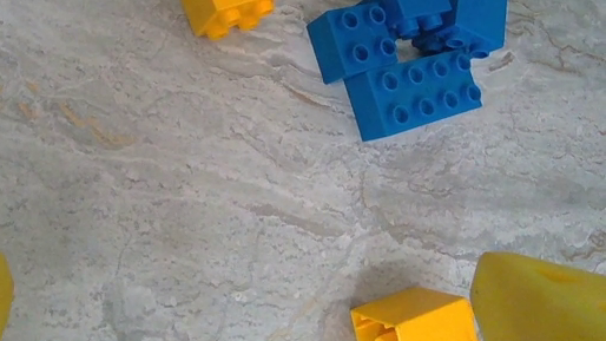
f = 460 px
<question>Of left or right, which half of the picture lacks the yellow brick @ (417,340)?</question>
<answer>Left</answer>
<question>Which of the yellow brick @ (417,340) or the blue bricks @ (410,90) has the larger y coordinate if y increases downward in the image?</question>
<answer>The yellow brick</answer>
